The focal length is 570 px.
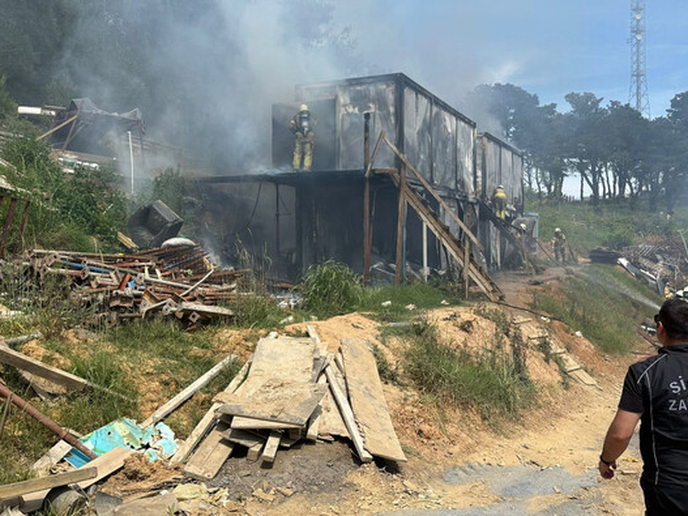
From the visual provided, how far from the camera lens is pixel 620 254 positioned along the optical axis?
80.9 ft

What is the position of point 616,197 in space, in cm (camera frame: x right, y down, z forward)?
(2330, -513, 4764)

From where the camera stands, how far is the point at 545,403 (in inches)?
313

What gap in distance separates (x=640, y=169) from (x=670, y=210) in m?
5.63

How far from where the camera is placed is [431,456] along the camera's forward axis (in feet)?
18.6

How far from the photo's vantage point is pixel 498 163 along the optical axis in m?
22.4

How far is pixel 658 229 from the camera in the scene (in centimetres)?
3596

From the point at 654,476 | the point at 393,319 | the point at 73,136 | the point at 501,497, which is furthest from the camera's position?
the point at 73,136

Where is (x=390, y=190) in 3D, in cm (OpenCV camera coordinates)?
(119, -170, 1434)

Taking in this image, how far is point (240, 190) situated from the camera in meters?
16.0

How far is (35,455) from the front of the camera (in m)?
4.48

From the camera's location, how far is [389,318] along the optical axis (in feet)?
30.2

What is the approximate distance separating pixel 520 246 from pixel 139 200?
39.0ft

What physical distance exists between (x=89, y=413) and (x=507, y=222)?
1625 centimetres

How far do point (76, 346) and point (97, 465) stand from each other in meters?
1.94

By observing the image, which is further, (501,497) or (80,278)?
(80,278)

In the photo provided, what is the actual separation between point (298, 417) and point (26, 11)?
28.2 m

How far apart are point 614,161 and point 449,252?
3888 centimetres

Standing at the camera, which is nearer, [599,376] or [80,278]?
[80,278]

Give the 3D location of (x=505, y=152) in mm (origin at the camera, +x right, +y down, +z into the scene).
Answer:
(6763, -4412, 23563)

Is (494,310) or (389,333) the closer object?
(389,333)

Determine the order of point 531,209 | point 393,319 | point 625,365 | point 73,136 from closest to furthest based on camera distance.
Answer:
point 393,319 < point 625,365 < point 73,136 < point 531,209

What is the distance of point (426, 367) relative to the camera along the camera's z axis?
703 cm
